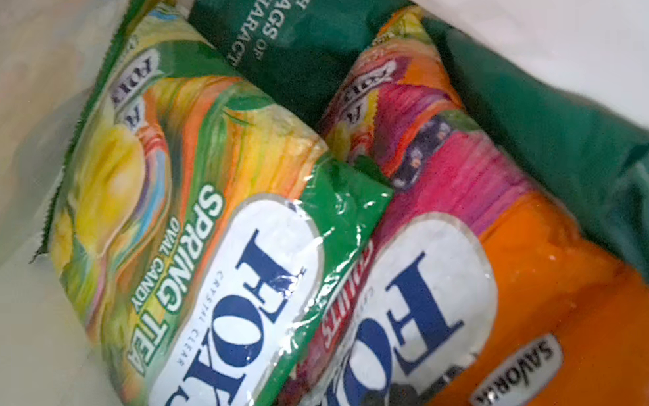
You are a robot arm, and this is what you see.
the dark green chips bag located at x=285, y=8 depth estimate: 17.7 cm.
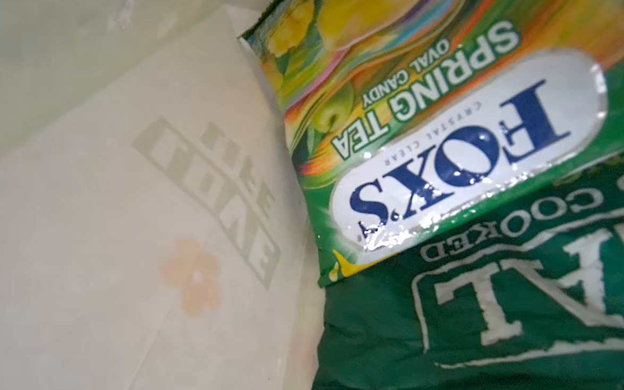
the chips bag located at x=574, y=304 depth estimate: 10.7 cm.
